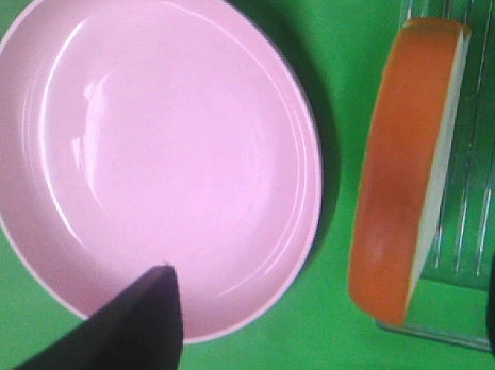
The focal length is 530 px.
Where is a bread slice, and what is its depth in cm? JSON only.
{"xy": [413, 118], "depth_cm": 15.7}
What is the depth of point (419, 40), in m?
0.17
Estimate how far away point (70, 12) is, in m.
0.31
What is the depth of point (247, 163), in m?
0.31
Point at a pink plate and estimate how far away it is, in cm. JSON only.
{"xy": [150, 139], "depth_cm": 32.4}
